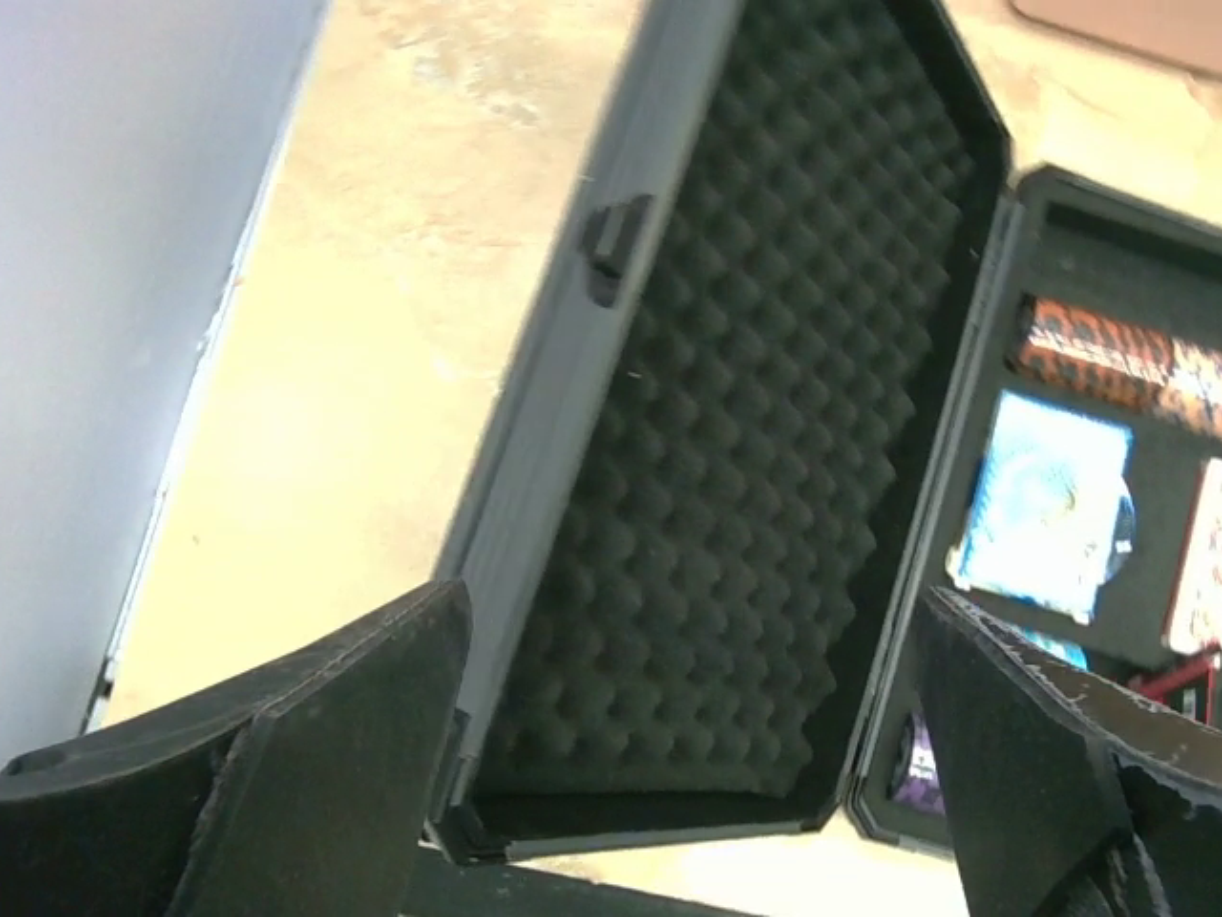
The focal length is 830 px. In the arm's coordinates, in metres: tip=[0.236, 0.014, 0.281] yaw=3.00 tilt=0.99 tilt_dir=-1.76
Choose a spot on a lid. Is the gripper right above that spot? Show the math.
Lid: at (676, 545)
Where the gripper would land: (673, 593)
Gap right in the image ≈ 0.001 m
Gap up in the image ≈ 0.017 m
Image right, in the arm's axes = (cos(yaw), sin(yaw)) = (cos(3.00), sin(3.00)) = (-0.990, 0.141)
Image up, in the arm's axes = (-sin(yaw), cos(yaw)) = (-0.141, -0.990)
Move = gap right × image right + gap up × image up = 0.001 × (-0.990, 0.141) + 0.017 × (-0.141, -0.990) = (-0.003, -0.017) m
New position = tip + move = (0.236, 0.014) + (-0.003, -0.017) = (0.233, -0.003) m
Length of the move = √((-0.003)² + (-0.017)²) = 0.017 m
Lined up (within 0.02 m)? 0.017 < 0.02, so yes
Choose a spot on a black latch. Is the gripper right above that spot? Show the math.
Black latch: at (615, 224)
Where the gripper would land: (673, 593)
Gap right in the image ≈ -0.019 m
Gap up in the image ≈ 0.100 m
Image right, in the arm's axes = (cos(yaw), sin(yaw)) = (cos(3.00), sin(3.00)) = (-0.990, 0.141)
Image up, in the arm's axes = (-sin(yaw), cos(yaw)) = (-0.141, -0.990)
Move = gap right × image right + gap up × image up = -0.019 × (-0.990, 0.141) + 0.100 × (-0.141, -0.990) = (0.005, -0.102) m
New position = tip + move = (0.236, 0.014) + (0.005, -0.102) = (0.241, -0.088) m
Length of the move = √(0.005² + (-0.102)²) = 0.102 m
Lined up (within 0.02 m)? 0.102 ≥ 0.02, so no
